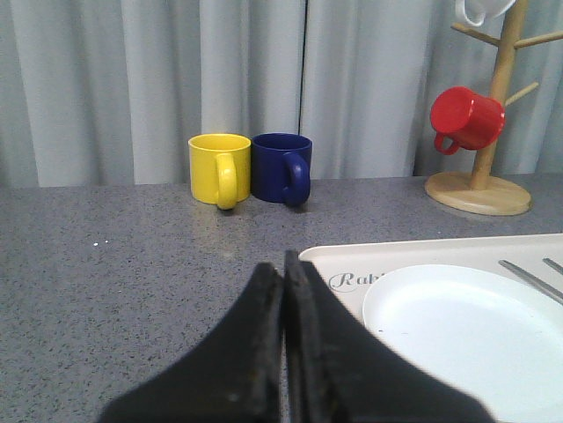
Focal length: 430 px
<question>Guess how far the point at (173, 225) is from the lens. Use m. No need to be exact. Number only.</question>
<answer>0.55</answer>
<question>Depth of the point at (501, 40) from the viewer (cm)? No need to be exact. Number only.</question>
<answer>58</answer>
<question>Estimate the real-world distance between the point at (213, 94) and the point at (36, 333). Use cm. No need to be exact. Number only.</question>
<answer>40</answer>
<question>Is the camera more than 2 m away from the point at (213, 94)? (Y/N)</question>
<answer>N.</answer>
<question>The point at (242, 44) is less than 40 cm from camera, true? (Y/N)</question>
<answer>N.</answer>
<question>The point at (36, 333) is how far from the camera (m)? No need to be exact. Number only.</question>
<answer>0.36</answer>
